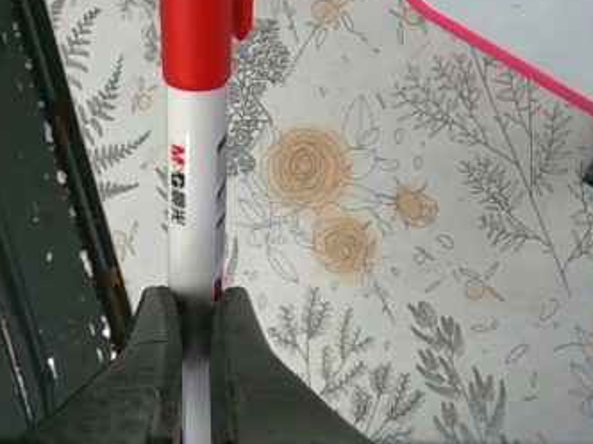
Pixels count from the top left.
<question>depth of point (349, 407)
No need to be exact. Say it as you would aloud.</question>
<answer>Fifteen inches</answer>
<question>Distance, the marker @ (202, 115) to point (377, 213)? No need to be exact. Say it as you would aloud.</question>
<answer>Ten inches</answer>
<question>Say the depth of point (204, 120). No need to be exact. Say it as you would aloud.</question>
<answer>Five inches</answer>
<question>depth of the marker @ (202, 115)
No need to be exact. Say it as you would aloud.</question>
<answer>Five inches</answer>
